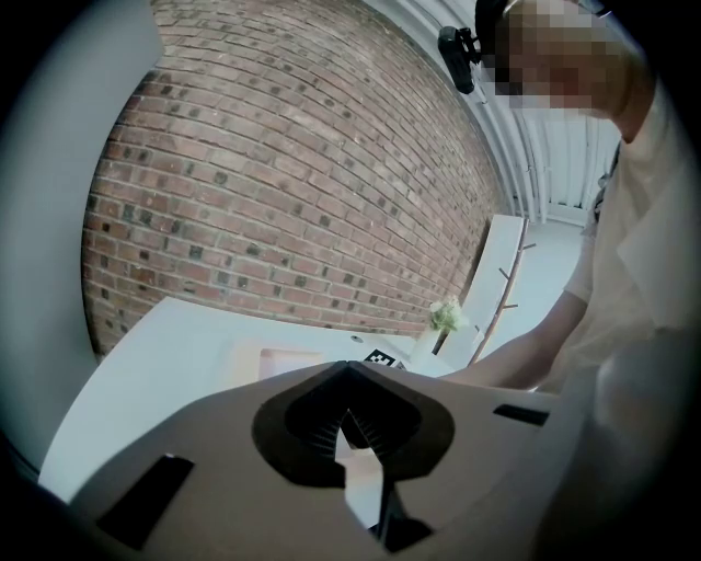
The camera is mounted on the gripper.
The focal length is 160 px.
(1) Estimate depth: the spot at x=196, y=258.
Solution: 404 millimetres
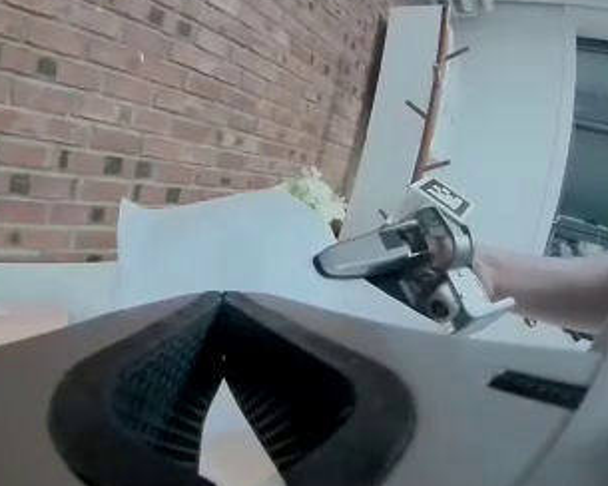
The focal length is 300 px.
(2) Estimate depth: the spot at x=423, y=335.
Solution: 93 millimetres
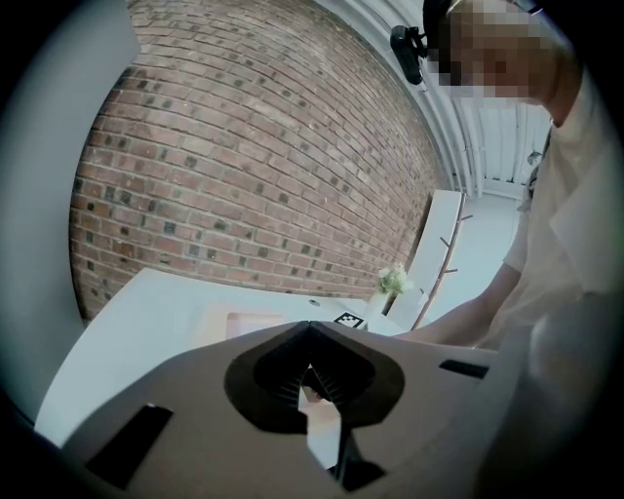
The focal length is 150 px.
(3) Estimate depth: the spot at x=189, y=204.
Solution: 410 millimetres
